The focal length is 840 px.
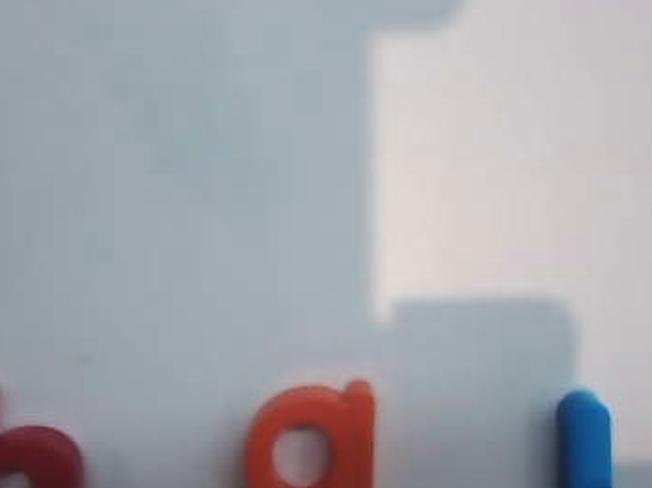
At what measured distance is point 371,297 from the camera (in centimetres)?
13.5

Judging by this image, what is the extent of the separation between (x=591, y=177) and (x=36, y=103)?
0.086m

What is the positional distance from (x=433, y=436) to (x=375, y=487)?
13mm

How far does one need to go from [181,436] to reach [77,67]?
59mm

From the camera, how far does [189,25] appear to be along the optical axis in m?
0.129

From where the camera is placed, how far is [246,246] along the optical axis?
13.3 cm

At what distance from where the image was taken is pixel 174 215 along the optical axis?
5.19 inches

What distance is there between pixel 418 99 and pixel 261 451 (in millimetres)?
60

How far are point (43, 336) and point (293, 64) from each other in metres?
0.057

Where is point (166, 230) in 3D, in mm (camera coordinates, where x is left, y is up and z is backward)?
(25, 2, -132)

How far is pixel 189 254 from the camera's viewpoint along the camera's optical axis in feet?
0.435

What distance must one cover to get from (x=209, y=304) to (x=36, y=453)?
0.035 m

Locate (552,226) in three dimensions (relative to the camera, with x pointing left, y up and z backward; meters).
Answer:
(-0.036, 0.003, -0.135)

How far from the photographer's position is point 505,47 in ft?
0.432

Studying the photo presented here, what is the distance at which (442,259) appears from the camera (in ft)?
0.443

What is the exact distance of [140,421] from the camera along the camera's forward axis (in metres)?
0.135

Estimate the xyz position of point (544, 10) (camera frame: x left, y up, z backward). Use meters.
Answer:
(-0.033, 0.036, -0.132)

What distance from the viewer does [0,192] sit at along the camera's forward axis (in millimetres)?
130
